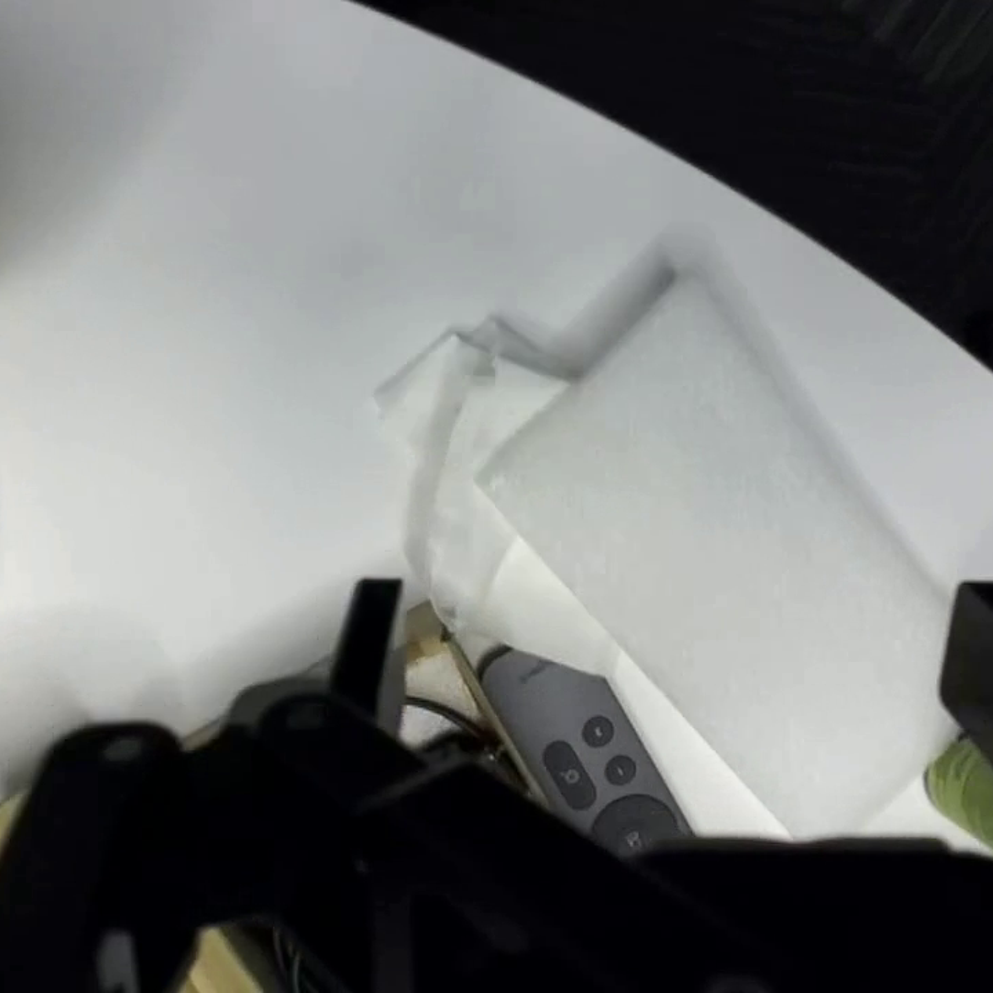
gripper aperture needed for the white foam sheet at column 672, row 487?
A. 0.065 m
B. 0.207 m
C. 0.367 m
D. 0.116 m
D. 0.116 m
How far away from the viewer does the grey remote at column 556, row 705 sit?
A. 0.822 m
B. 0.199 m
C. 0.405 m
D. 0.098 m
C. 0.405 m
